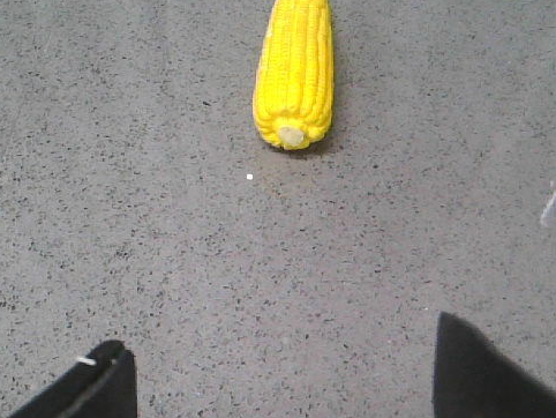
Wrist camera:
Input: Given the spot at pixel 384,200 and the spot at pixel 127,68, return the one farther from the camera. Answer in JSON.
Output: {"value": "spot at pixel 127,68"}
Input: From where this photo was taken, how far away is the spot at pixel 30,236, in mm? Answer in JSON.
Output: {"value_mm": 326}
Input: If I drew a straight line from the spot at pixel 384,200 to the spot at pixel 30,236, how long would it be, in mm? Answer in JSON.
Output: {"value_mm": 211}
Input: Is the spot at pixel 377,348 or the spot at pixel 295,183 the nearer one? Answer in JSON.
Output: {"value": "spot at pixel 377,348"}
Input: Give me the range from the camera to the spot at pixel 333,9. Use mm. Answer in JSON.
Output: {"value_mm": 482}
